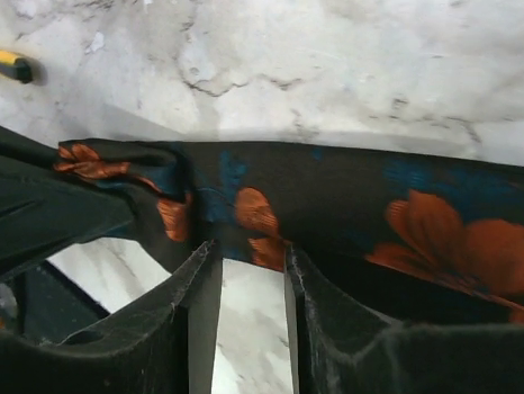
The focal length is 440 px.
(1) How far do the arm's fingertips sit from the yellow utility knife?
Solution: 18.0 centimeters
